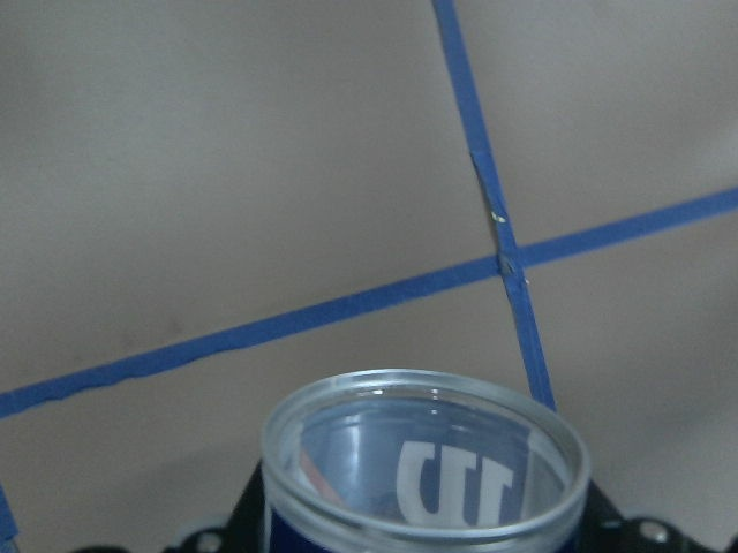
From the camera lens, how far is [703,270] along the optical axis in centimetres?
25.6

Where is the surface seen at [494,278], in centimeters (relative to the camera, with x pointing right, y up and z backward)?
(5.5, -0.1, -24.3)

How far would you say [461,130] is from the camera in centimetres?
23.4

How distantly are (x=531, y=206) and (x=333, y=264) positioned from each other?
0.303ft

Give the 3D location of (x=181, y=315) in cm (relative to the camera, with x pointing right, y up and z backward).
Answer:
(-7.9, -1.6, -22.4)

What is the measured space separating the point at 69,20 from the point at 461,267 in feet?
0.615

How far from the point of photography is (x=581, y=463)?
19.1 cm

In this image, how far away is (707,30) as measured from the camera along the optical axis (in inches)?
9.36

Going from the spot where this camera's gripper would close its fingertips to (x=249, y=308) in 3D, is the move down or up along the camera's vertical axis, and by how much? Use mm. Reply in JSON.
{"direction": "up", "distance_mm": 44}

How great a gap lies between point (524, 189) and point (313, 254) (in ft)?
0.322

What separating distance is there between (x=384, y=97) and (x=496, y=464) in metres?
0.152

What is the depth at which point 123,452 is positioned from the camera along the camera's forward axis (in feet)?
0.743

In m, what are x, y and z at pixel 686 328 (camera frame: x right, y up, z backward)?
(0.152, -0.025, -0.258)

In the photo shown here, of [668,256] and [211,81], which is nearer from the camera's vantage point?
[211,81]

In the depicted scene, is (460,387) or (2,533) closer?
(460,387)

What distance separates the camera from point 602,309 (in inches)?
9.88

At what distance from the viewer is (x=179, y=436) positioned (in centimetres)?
22.9

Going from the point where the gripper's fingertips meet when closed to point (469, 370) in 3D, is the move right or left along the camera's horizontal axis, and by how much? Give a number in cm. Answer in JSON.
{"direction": "right", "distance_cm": 3.3}

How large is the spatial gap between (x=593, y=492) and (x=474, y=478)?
5.2cm

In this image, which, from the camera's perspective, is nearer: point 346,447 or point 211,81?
point 346,447

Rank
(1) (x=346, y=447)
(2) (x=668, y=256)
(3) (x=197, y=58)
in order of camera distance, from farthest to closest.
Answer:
(2) (x=668, y=256) → (3) (x=197, y=58) → (1) (x=346, y=447)

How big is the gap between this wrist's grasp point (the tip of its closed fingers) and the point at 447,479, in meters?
0.031

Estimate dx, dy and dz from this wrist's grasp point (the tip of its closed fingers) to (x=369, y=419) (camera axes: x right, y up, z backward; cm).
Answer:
(-1.2, 1.4, -0.4)

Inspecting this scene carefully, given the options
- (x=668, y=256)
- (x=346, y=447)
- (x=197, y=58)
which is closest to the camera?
(x=346, y=447)

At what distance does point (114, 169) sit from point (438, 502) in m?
0.178

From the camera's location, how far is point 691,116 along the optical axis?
244 mm

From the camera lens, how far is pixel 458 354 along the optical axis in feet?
0.798
